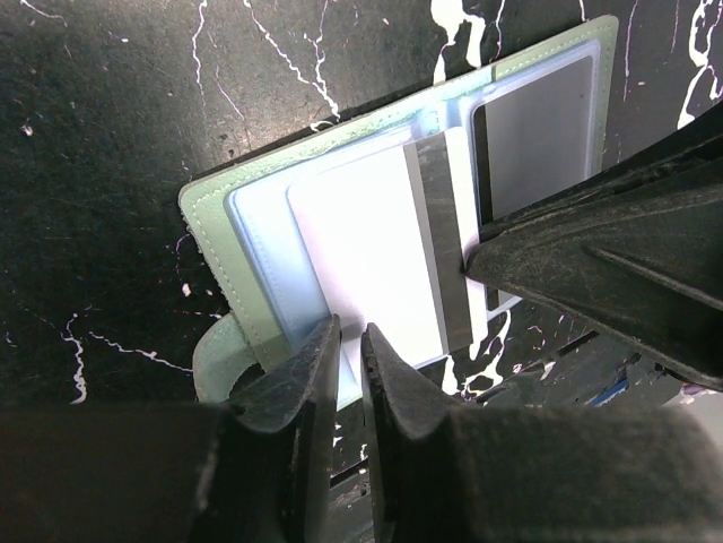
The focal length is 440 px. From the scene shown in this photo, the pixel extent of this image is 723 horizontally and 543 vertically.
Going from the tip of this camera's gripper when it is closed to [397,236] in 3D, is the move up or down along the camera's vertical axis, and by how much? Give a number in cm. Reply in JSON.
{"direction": "up", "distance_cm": 3.1}

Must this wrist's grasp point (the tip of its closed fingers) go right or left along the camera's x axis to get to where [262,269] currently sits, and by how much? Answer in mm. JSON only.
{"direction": "left", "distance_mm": 25}

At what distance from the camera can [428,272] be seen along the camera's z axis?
152mm

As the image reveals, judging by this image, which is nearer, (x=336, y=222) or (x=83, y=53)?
(x=83, y=53)

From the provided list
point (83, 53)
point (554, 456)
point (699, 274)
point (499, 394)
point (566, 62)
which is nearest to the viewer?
point (554, 456)

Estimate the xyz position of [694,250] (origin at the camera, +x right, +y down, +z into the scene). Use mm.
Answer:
(91, -6, 117)

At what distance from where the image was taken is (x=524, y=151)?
15.8cm

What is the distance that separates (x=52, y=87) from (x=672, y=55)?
0.225 meters

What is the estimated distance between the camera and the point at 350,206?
0.131m

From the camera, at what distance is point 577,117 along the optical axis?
0.165 m

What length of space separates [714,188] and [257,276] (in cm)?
12.0

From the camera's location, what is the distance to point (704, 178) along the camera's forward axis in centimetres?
10.9

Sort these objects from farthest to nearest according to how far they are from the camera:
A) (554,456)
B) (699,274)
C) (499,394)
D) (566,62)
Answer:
1. (499,394)
2. (566,62)
3. (699,274)
4. (554,456)

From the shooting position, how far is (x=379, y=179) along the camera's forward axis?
131 mm

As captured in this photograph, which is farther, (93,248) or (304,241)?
(304,241)

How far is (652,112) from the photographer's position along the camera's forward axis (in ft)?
0.639

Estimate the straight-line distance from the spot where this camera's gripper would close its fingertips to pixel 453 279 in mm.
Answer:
42

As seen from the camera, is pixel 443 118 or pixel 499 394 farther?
pixel 499 394

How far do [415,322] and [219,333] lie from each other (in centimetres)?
6.9

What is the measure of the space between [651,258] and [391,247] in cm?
7.4

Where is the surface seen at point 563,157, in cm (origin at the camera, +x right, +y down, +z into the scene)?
(8.1, -4.5, 17.0)

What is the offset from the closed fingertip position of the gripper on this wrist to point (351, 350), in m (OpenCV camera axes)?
(0.001, 0.008, 0.007)

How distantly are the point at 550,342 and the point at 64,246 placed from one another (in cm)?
22.4

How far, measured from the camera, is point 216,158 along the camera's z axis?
0.115 meters

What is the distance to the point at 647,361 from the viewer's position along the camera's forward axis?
0.310m

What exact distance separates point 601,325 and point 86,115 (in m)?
0.149

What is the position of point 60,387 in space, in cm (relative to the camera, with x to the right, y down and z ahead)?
(-8.1, 3.1, 12.0)
